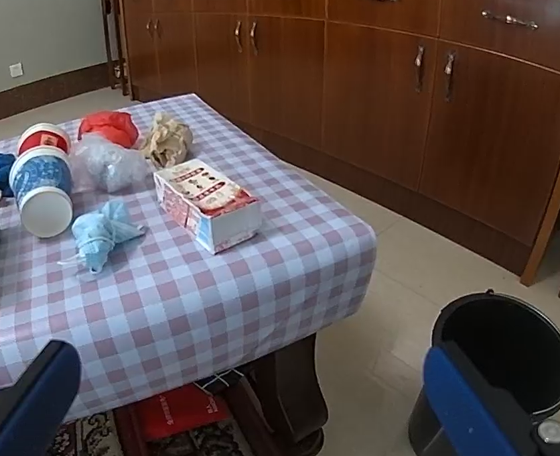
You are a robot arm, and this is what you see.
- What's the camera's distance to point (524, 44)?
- 75.1 centimetres
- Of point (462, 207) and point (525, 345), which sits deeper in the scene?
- Point (462, 207)
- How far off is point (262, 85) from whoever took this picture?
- 146.5 centimetres
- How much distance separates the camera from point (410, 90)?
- 103.5 centimetres
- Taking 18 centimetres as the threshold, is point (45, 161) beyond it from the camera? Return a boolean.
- True
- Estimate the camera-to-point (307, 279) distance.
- 33.7 centimetres
